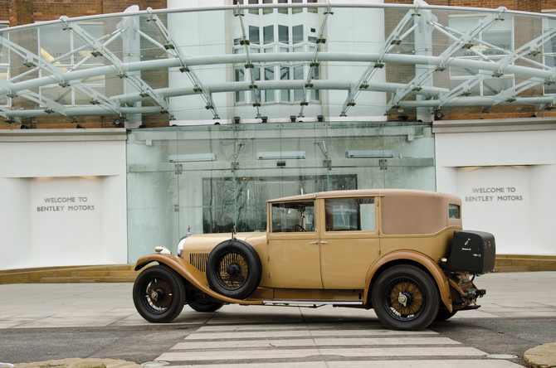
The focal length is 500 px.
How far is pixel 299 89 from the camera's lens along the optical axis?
52.9 ft

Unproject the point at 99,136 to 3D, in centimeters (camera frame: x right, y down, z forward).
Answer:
(-610, -164, 1703)

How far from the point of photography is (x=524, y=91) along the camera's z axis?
15.9 m

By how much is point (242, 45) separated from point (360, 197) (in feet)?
28.4

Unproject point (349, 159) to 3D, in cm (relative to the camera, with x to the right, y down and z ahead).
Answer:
(246, -84, 1702)

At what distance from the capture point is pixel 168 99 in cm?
1641

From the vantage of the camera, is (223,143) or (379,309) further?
(223,143)

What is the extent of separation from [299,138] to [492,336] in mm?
11725

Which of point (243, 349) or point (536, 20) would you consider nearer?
point (243, 349)

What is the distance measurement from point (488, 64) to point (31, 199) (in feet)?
51.0

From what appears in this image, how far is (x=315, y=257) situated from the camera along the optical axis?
695cm

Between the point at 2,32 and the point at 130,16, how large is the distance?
3.86 metres

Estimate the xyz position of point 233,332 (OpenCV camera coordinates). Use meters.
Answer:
(-0.59, 1.97, 6.57)

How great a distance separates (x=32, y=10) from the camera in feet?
59.3

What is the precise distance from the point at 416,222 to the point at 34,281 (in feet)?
45.4

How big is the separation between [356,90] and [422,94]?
7.31 ft

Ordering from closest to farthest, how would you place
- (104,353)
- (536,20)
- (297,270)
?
(104,353) → (297,270) → (536,20)

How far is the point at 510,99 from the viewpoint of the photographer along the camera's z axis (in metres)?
16.1

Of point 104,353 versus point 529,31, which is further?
point 529,31

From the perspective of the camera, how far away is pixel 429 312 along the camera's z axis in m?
6.18

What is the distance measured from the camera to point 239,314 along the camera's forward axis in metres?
8.47

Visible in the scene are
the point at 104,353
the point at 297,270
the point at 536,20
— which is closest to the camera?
the point at 104,353

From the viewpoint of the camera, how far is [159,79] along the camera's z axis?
1537 cm
